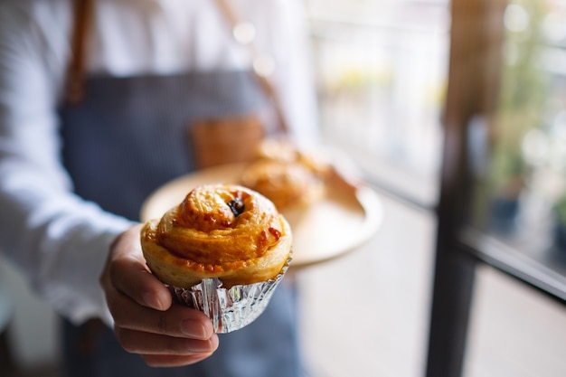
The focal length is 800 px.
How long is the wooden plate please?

About 210 mm.

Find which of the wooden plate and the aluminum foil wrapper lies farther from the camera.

Probably the wooden plate.

